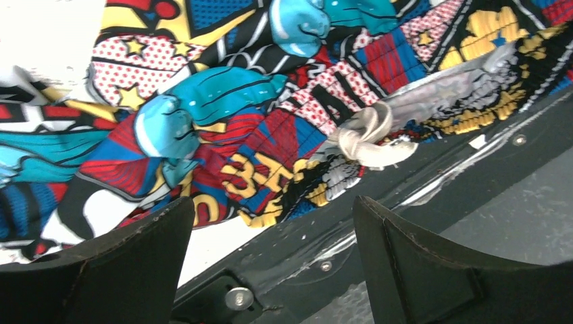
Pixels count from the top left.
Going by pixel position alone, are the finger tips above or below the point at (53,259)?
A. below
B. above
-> B
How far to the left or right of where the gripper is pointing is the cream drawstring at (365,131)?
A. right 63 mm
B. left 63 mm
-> A
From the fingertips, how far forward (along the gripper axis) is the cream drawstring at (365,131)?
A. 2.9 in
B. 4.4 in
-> A
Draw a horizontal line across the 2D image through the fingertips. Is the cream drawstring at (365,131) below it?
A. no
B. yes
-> A
